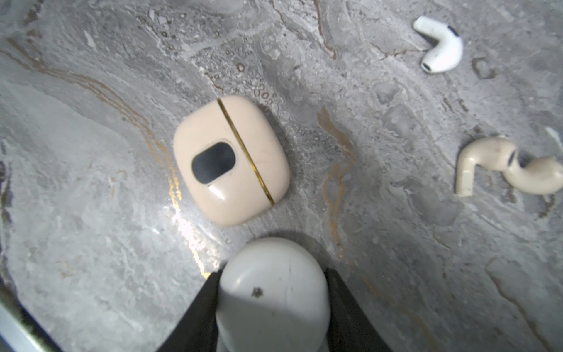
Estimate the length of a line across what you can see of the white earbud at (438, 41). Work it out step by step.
Actual size: about 2.6 cm
Edges: (434, 19), (445, 71)
Size in pixels = sqrt((445 - 434)^2 + (71 - 19)^2) = 53 px
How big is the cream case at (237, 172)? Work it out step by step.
Actual size: about 5.0 cm
Edges: (202, 107), (259, 213)
Size in pixels = sqrt((259 - 202)^2 + (213 - 107)^2) = 120 px
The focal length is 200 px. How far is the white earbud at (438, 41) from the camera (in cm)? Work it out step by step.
Distance = focal length * actual size / size in pixels = 200 * 2.6 / 53 = 9.8 cm
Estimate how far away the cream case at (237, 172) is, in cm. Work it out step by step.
Distance = focal length * actual size / size in pixels = 200 * 5.0 / 120 = 8.3 cm
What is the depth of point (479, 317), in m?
0.096
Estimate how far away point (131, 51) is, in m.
0.113
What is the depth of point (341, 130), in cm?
10.7
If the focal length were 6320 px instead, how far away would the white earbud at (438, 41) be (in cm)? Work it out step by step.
Distance = focal length * actual size / size in pixels = 6320 * 2.6 / 53 = 310.0 cm
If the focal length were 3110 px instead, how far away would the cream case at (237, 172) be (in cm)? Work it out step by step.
Distance = focal length * actual size / size in pixels = 3110 * 5.0 / 120 = 129.6 cm
